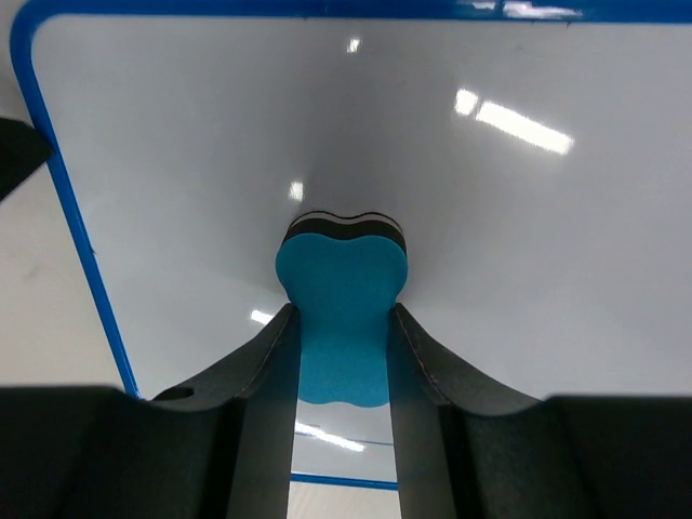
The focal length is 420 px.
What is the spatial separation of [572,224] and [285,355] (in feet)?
0.335

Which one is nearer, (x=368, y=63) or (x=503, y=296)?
(x=368, y=63)

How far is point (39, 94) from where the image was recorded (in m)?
0.129

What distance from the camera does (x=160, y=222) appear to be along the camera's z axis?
0.490 ft

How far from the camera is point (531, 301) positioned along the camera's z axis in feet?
0.506

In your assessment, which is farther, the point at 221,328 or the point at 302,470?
the point at 302,470

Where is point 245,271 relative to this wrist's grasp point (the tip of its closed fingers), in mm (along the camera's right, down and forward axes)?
(-36, -15, 8)

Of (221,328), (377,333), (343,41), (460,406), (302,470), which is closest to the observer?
(460,406)

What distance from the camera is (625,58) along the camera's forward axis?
113 mm

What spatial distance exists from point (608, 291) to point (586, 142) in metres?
0.057

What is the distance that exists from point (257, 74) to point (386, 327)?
0.087m

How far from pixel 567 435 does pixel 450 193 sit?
0.357 feet

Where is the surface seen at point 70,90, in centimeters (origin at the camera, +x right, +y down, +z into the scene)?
(-8.5, -5.4, 12.8)

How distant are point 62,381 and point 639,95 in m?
0.253

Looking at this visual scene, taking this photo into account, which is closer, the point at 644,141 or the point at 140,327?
the point at 644,141

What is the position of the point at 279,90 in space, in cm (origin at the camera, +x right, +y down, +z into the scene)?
(-2.0, -5.1, 12.3)

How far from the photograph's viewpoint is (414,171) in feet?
0.434

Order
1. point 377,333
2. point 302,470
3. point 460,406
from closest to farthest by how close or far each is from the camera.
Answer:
point 460,406, point 377,333, point 302,470

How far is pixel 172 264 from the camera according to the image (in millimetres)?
159

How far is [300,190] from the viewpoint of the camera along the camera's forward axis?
13.9 centimetres

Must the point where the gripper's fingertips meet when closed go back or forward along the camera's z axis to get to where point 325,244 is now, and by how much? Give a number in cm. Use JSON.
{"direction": "back", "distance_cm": 2.2}

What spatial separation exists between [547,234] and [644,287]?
1.71 inches

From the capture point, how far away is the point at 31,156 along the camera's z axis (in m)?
0.129

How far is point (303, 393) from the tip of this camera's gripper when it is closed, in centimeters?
3.2

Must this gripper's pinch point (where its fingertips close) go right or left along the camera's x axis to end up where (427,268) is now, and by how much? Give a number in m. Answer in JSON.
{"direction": "right", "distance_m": 0.030}

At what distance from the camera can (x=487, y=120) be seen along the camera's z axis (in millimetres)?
123

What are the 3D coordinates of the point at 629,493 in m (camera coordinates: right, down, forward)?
(0.020, 0.016, 0.029)
